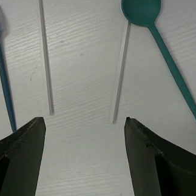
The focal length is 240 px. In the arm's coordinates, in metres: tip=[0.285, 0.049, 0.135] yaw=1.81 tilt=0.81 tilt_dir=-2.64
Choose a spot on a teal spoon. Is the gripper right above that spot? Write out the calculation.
Teal spoon: at (164, 48)
Going straight down, the gripper lands at: (115, 98)
Gap right in the picture ~ 0.053 m
Gap up in the picture ~ 0.056 m
Picture right, in the arm's axes = (cos(yaw), sin(yaw)) = (cos(1.81), sin(1.81)) = (-0.237, 0.972)
Picture up, in the arm's axes = (-sin(yaw), cos(yaw)) = (-0.972, -0.237)
Move = gap right * picture right + gap up * picture up = 0.053 * (-0.237, 0.972) + 0.056 * (-0.972, -0.237) = (-0.067, 0.038) m
New position = tip + move = (0.285, 0.049) + (-0.067, 0.038) = (0.218, 0.087) m
Length of the move = sqrt((-0.067)**2 + 0.038**2) = 0.077 m
Lined up (within 0.02 m)? 0.077 >= 0.02, so no
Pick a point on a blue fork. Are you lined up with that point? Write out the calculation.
Blue fork: at (0, 59)
Going straight down, the gripper lands at: (115, 98)
Gap right in the picture ~ -0.150 m
Gap up in the picture ~ 0.048 m
Picture right, in the arm's axes = (cos(yaw), sin(yaw)) = (cos(1.81), sin(1.81)) = (-0.237, 0.972)
Picture up, in the arm's axes = (-sin(yaw), cos(yaw)) = (-0.972, -0.237)
Move = gap right * picture right + gap up * picture up = -0.150 * (-0.237, 0.972) + 0.048 * (-0.972, -0.237) = (-0.011, -0.157) m
New position = tip + move = (0.285, 0.049) + (-0.011, -0.157) = (0.274, -0.108) m
Length of the move = sqrt((-0.011)**2 + (-0.157)**2) = 0.157 m
Lined up (within 0.02 m)? 0.157 >= 0.02, so no
